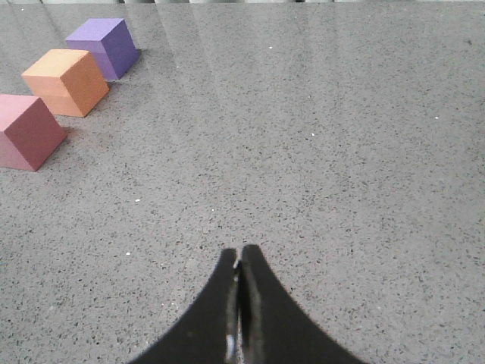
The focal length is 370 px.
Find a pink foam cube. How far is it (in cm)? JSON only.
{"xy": [31, 133], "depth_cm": 40.8}
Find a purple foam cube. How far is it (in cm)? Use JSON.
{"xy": [104, 37], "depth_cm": 49.3}
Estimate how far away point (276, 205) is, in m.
0.332
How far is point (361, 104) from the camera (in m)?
0.406
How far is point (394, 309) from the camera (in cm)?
25.5
